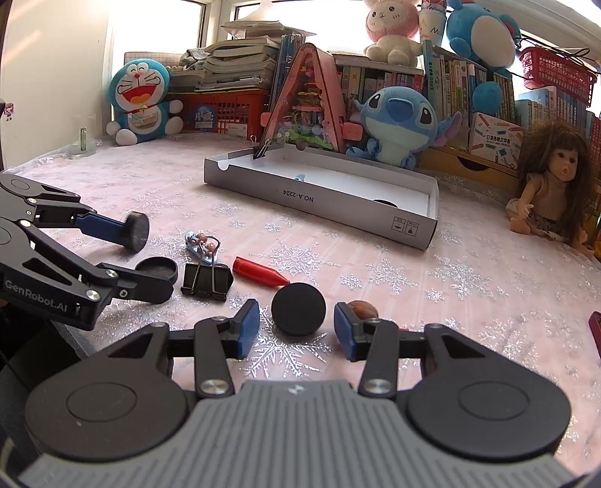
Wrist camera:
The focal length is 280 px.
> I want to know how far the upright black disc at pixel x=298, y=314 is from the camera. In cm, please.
14.8 cm
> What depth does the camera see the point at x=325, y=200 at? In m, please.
0.296 m
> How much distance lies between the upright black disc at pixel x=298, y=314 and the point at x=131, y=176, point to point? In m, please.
0.380 m
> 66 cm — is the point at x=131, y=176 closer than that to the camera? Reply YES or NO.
YES
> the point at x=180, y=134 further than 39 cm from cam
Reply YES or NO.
YES
